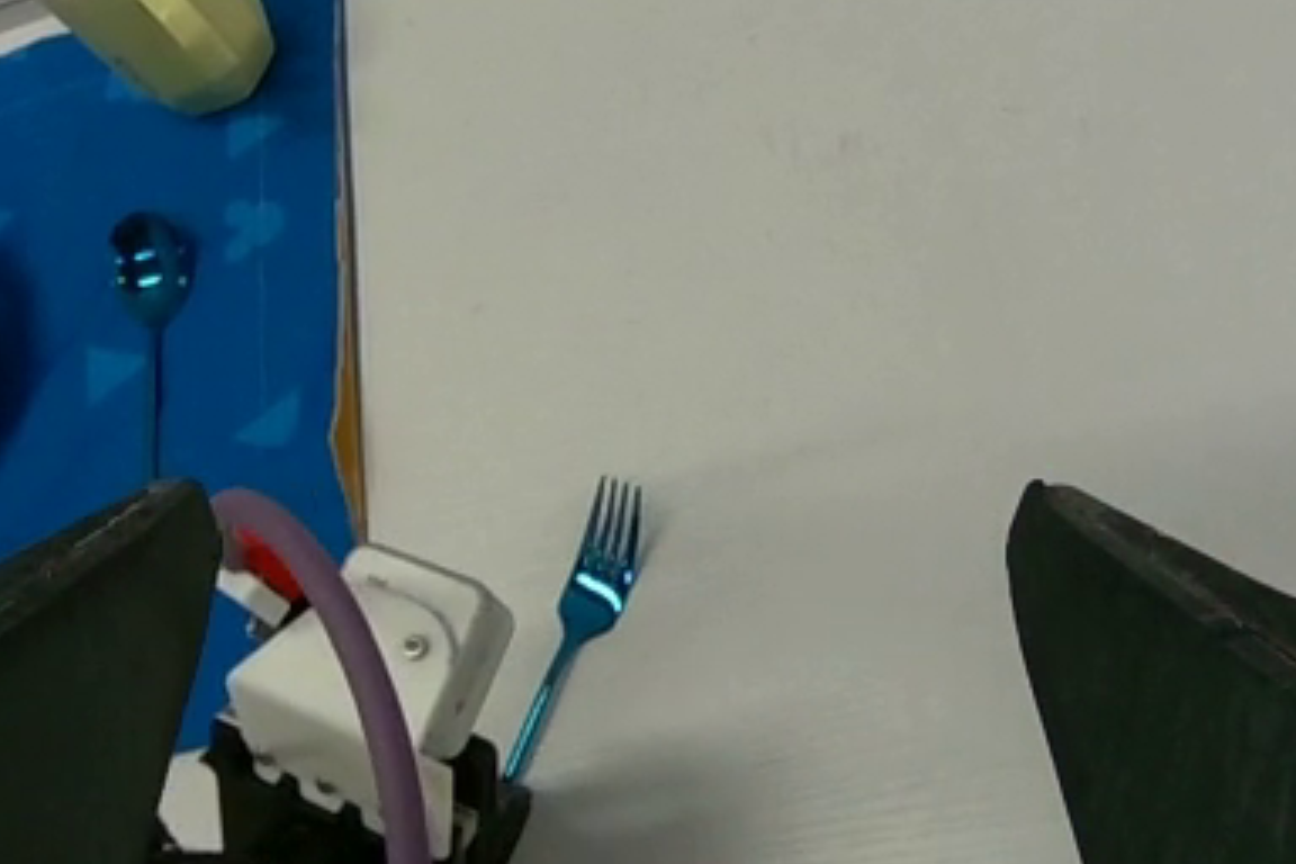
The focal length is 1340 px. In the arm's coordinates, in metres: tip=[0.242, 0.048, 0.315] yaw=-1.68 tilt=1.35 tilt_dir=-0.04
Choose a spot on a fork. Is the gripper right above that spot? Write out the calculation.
Fork: at (592, 605)
Spot straight below the gripper: (912, 844)
Gap right in the picture ≈ -0.107 m
Gap up in the picture ≈ 0.086 m
Picture right, in the arm's axes = (cos(yaw), sin(yaw)) = (cos(-1.68), sin(-1.68)) = (-0.109, -0.994)
Picture up, in the arm's axes = (-sin(yaw), cos(yaw)) = (0.994, -0.109)
Move = gap right * picture right + gap up * picture up = -0.107 * (-0.109, -0.994) + 0.086 * (0.994, -0.109) = (0.097, 0.097) m
Goal = tip + move = (0.242, 0.048) + (0.097, 0.097) = (0.339, 0.145) m
Distance to move = sqrt(0.097^2 + 0.097^2) = 0.137 m
Lined up (within 0.02 m)? 0.137 >= 0.02, so no
